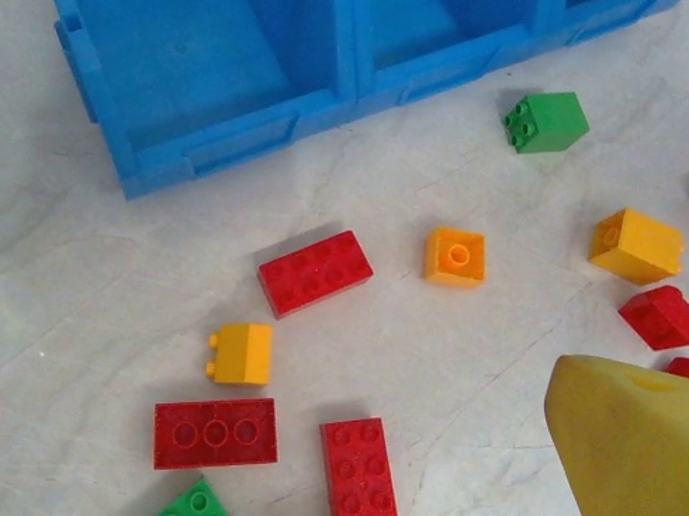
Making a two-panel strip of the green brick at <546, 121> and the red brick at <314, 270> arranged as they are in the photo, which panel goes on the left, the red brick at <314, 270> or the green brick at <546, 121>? the red brick
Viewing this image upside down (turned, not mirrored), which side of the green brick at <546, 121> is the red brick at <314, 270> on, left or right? right
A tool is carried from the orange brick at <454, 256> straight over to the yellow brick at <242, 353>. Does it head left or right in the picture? left
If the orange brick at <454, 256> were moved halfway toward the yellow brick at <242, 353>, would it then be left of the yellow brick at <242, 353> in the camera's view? no
